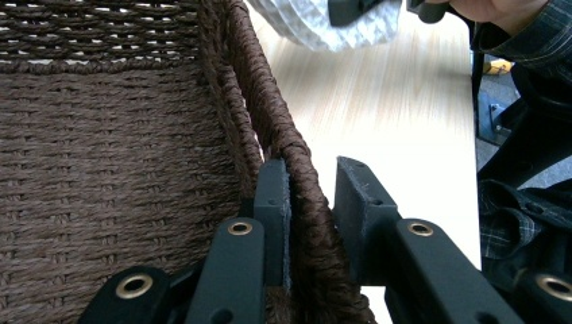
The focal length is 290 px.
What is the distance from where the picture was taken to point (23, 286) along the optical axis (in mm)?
162

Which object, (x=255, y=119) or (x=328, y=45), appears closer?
(x=255, y=119)

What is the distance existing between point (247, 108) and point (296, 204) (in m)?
0.08

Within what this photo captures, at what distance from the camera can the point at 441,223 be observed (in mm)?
241

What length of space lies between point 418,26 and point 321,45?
251 millimetres

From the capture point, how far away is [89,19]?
226 mm

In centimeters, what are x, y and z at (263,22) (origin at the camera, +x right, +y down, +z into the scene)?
(-2.5, -15.6, 32.5)

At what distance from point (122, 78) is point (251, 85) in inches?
6.19

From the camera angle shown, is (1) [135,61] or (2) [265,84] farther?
(1) [135,61]

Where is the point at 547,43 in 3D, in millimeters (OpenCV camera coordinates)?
(231, -105, 258)

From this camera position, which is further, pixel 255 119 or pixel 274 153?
pixel 255 119

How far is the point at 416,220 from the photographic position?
0.07 meters

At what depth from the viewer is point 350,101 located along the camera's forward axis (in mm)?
289

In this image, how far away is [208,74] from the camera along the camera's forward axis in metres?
0.24

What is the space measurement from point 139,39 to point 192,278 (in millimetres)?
242

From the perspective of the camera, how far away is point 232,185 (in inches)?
8.38

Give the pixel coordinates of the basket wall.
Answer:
(231, 88)

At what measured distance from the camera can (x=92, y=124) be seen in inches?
8.58
